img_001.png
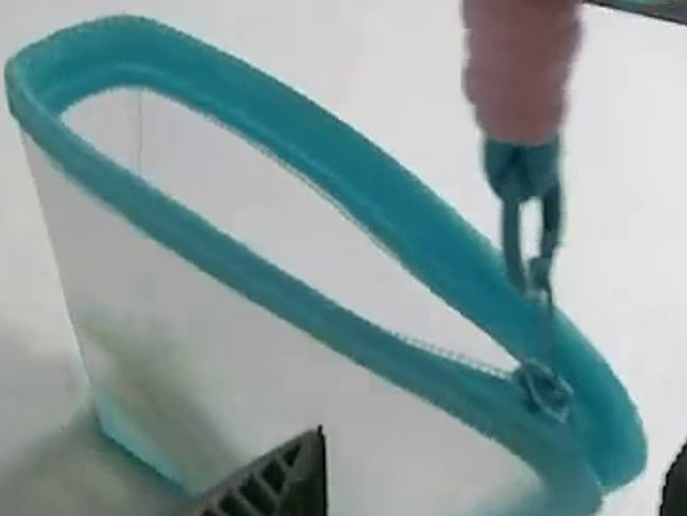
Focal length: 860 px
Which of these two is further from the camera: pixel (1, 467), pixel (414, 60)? pixel (414, 60)
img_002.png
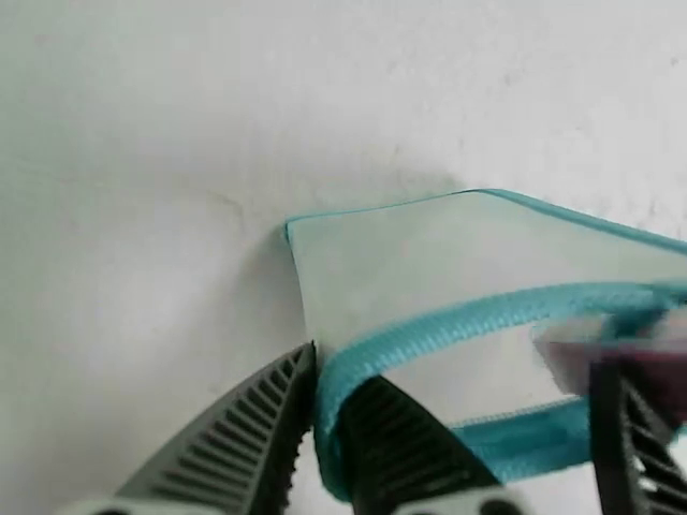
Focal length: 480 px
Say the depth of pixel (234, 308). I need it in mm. about 298 mm
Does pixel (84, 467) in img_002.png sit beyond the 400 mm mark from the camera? no
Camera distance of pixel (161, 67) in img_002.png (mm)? about 314 mm
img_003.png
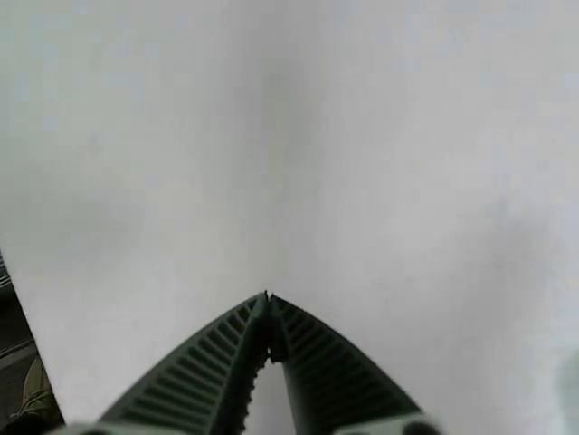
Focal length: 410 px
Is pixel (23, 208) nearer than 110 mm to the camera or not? no
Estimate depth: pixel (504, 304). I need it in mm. about 239 mm
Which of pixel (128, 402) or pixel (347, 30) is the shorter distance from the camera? pixel (128, 402)
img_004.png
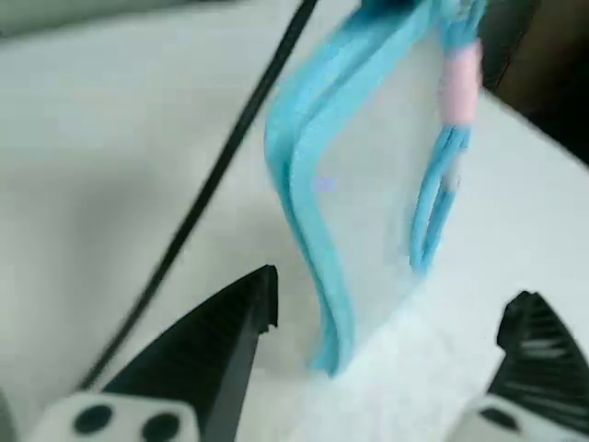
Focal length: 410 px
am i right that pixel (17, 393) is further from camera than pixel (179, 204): no
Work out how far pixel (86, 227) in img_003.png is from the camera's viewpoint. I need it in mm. about 263 mm
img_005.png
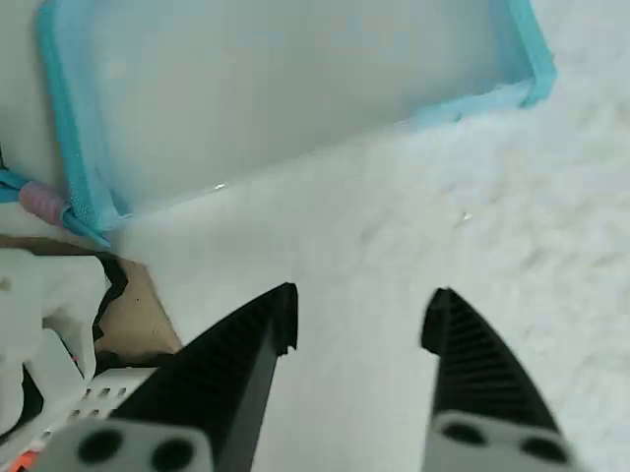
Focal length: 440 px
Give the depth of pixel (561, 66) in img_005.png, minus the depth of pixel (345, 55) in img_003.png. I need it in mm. -50 mm
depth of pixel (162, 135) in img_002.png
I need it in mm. about 310 mm
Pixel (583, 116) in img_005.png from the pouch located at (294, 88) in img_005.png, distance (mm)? about 139 mm
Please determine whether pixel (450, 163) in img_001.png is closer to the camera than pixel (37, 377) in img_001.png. no
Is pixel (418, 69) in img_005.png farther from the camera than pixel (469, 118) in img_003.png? no
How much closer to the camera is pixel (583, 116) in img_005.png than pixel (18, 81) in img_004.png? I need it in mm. 220 mm
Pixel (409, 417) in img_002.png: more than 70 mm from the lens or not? yes
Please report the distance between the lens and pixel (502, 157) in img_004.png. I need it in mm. about 437 mm
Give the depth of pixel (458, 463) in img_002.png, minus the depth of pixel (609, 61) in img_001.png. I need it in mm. -430 mm
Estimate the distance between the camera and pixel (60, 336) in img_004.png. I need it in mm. about 280 mm
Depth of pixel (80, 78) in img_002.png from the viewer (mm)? about 314 mm
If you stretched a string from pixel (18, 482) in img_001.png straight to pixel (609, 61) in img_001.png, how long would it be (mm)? about 403 mm
